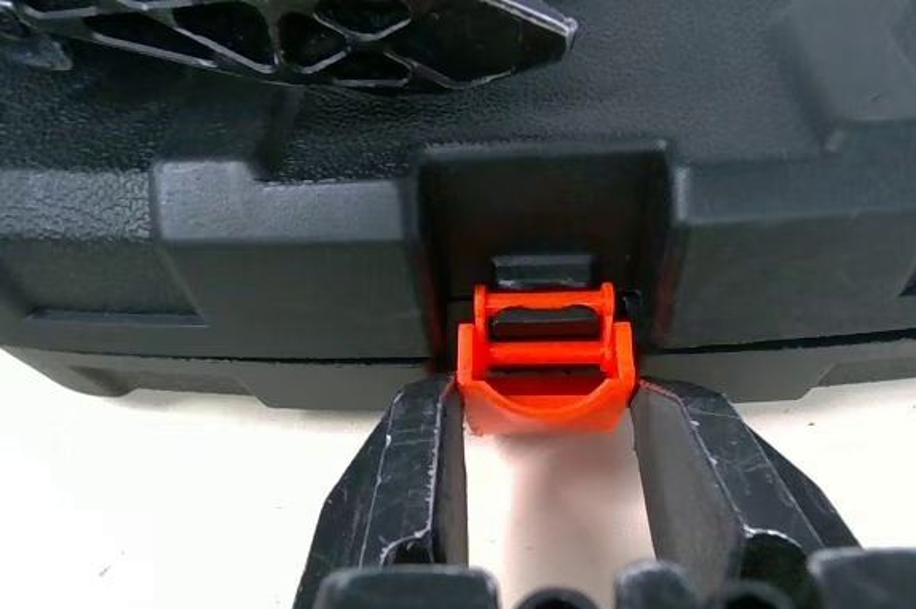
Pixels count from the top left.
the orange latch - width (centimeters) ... 2.8
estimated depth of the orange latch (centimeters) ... 10.7
